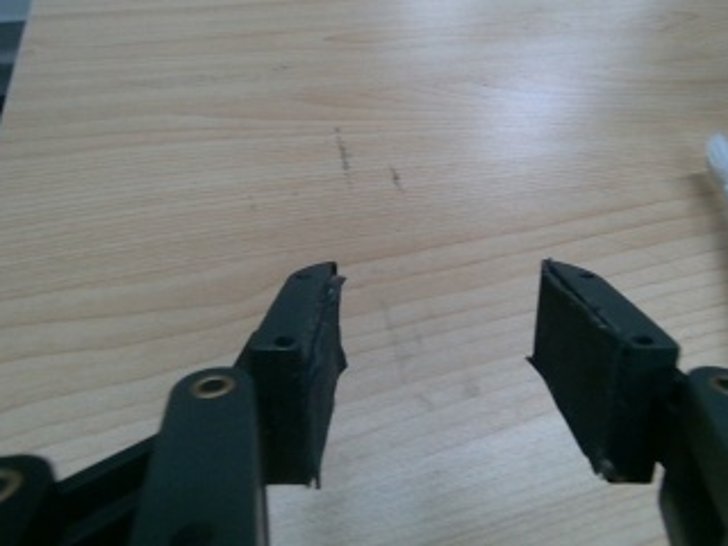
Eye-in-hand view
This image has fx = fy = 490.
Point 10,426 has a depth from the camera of 15 cm.
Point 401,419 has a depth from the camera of 16 cm.
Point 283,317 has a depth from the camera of 8 cm.
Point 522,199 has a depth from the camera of 21 cm.
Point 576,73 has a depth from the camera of 27 cm.
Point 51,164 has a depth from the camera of 21 cm.
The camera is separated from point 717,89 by 27 cm.
